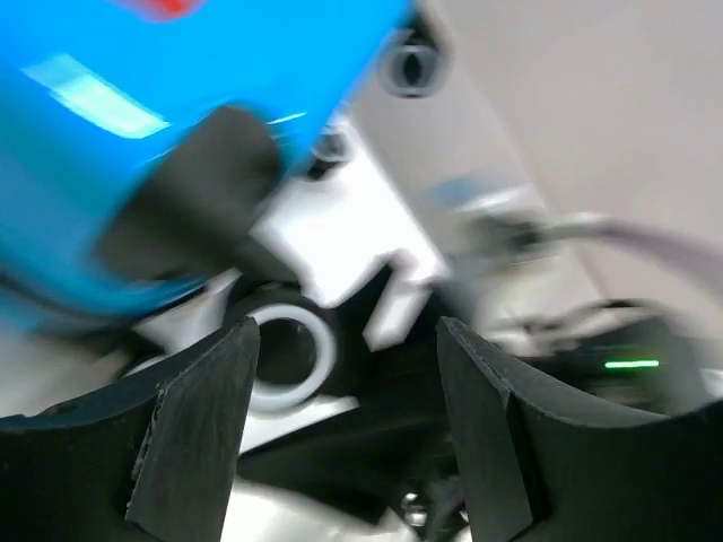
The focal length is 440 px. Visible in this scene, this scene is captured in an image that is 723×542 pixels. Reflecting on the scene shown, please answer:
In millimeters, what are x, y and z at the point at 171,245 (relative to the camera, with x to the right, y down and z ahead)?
(-78, -13, 176)

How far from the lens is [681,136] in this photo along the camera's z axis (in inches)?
20.88

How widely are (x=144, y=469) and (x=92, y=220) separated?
0.122 m

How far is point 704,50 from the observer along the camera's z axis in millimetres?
476

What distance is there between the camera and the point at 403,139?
0.683m

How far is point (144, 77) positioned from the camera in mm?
161

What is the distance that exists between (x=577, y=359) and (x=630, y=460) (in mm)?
184

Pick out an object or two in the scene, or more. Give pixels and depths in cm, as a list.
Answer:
- blue shell (113,123): 15.2 cm
- black-and-white wheel (282,348): 25.0 cm

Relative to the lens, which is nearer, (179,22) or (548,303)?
(179,22)

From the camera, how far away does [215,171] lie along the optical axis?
0.174 metres

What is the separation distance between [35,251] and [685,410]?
0.289 m

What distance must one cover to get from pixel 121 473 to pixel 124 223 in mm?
123

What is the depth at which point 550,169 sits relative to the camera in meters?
0.615

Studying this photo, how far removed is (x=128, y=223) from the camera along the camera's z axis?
16.6 centimetres

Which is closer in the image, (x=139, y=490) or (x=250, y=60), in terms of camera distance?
(x=139, y=490)

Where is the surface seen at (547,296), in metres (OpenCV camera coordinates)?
(0.298, 0.031, 0.719)

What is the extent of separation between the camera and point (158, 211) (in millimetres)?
167

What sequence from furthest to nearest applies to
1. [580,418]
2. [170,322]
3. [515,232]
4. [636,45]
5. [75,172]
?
[636,45], [170,322], [515,232], [75,172], [580,418]
